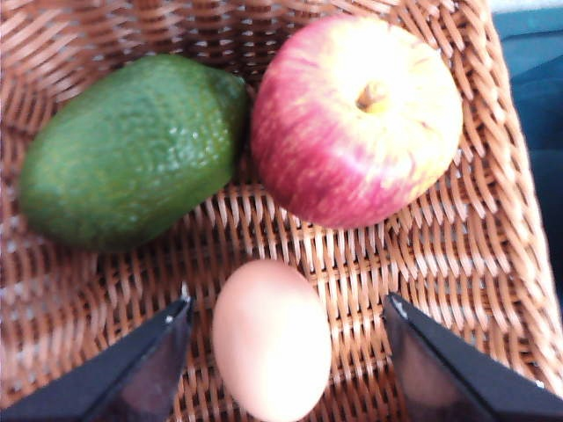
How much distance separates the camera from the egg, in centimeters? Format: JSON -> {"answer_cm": 14.1}
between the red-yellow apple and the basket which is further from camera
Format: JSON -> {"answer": "basket"}
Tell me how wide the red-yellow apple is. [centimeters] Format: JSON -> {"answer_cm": 6.4}
